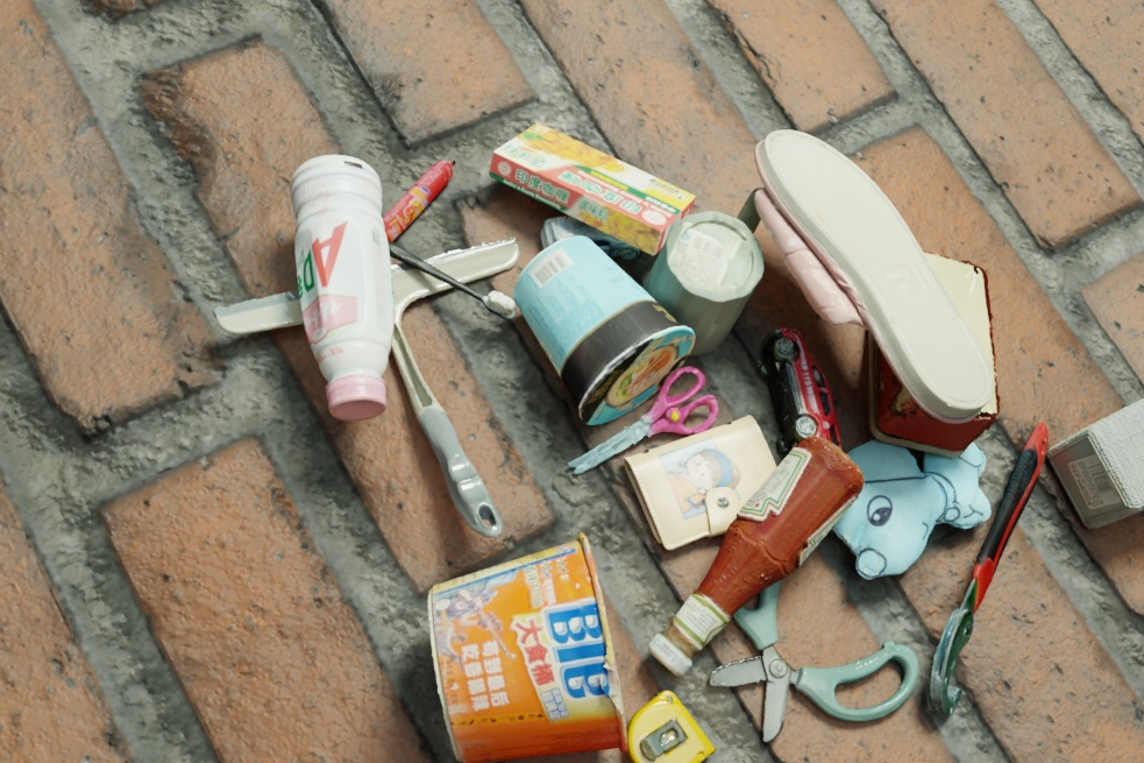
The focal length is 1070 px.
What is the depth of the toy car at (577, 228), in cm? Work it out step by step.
Opposite edges: (540, 236), (640, 251)
True span parallel to the image plane ≈ 8.5 cm
Apparent span = √((640 − 540)² + (251 − 236)²) = 101 px
Distance from the camera = focal length × true span ÷ apparent span = 1070 × 8.5 ÷ 101 = 90.0 cm
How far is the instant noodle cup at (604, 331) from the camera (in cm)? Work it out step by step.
Opposite edges: (522, 270), (655, 392)
True span parallel to the image plane ≈ 14.2 cm
Apparent span = √((655 − 522)² + (392 − 270)²) = 180 px
Distance from the camera = focal length × true span ÷ apparent span = 1070 × 14.2 ÷ 180 = 84.4 cm
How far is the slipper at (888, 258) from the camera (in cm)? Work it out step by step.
Opposite edges: (766, 136), (988, 403)
True span parallel to the image plane ≈ 26.7 cm
Apparent span = √((988 − 766)² + (403 − 136)²) = 347 px
Distance from the camera = focal length × true span ÷ apparent span = 1070 × 26.7 ÷ 347 = 82.3 cm
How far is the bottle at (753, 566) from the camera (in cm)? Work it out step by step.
Opposite edges: (844, 452), (660, 664)
True span parallel to the image plane ≈ 21.1 cm
Apparent span = √((844 − 660)² + (664 − 452)²) = 281 px
Distance from the camera = focal length × true span ÷ apparent span = 1070 × 21.1 ÷ 281 = 80.3 cm
